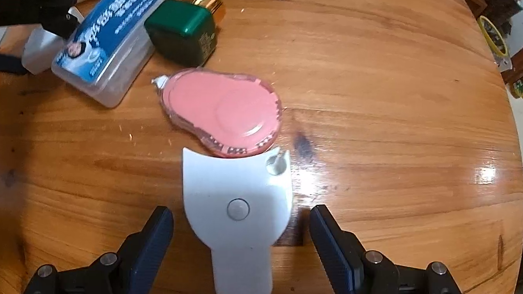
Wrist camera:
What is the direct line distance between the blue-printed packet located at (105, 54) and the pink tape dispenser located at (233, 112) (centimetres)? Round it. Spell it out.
eight centimetres
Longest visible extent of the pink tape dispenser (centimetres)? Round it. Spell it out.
six centimetres
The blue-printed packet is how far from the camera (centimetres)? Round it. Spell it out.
twelve centimetres
